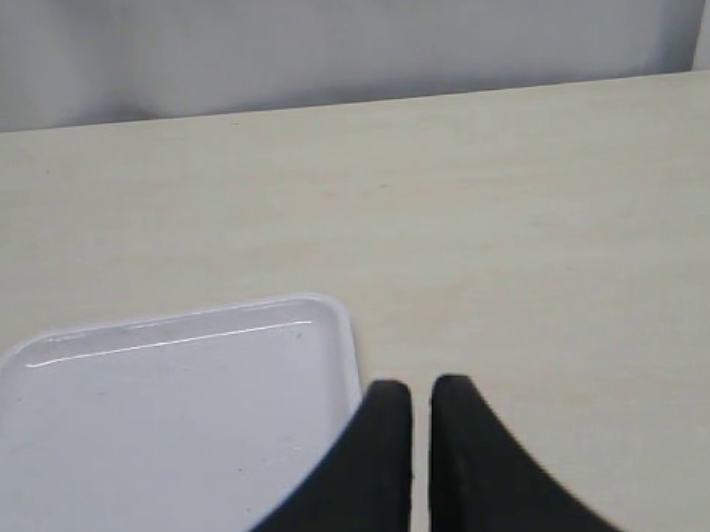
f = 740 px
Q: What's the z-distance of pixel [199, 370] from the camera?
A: 0.42 meters.
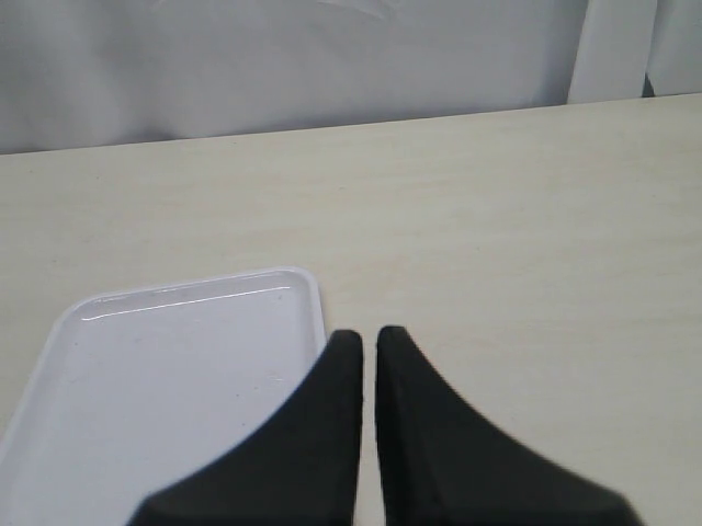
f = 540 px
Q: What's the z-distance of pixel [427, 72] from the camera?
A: 0.68 meters.
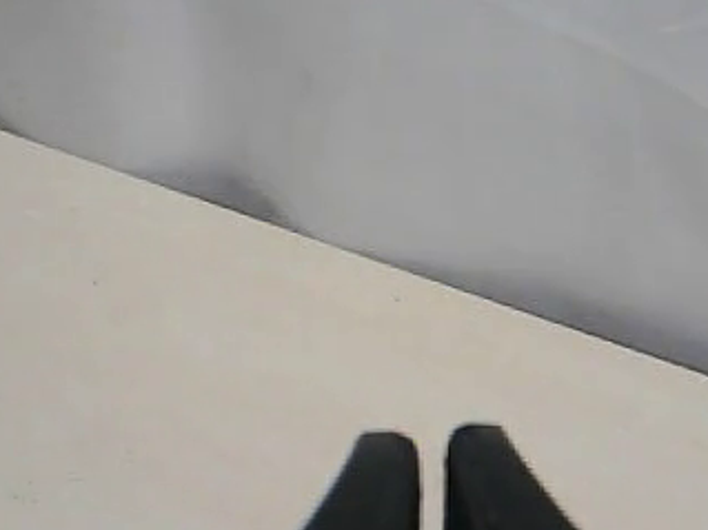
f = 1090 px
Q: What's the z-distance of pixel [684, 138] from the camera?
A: 0.55 meters.
